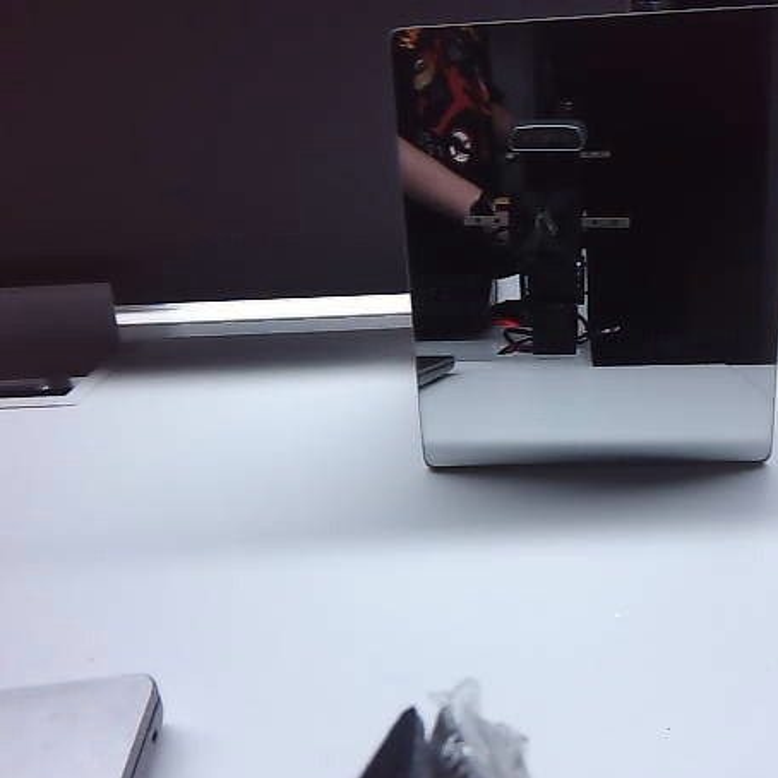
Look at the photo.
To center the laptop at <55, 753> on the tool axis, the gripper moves 142 mm left and 153 mm down.
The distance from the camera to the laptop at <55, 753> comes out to 261 mm.
